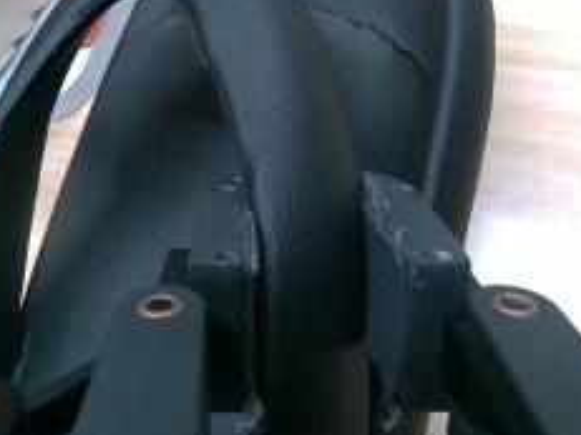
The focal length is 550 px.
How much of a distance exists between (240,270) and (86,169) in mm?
117

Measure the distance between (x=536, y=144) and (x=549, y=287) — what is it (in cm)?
4.6

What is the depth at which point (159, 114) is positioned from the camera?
0.164 meters

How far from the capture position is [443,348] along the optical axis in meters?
0.074

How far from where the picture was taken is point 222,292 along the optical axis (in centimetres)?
7.4

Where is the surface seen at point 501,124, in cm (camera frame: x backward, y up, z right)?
(-18.1, 3.1, 6.9)

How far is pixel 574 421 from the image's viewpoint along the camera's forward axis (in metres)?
0.053

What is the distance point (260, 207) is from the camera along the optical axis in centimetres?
8.3

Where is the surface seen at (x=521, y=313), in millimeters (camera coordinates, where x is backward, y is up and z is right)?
(-69, -12, 28)

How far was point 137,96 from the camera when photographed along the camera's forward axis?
168 mm

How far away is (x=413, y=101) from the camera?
5.09 inches

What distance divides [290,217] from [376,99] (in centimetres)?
6.5

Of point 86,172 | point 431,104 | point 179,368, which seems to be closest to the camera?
point 179,368

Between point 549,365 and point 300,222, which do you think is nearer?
point 549,365

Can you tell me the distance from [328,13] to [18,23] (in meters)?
0.147

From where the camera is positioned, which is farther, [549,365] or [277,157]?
[277,157]

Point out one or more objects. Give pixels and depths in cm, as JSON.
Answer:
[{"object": "strap", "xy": [282, 126], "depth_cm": 8.3}]

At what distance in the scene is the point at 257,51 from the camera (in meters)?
0.085
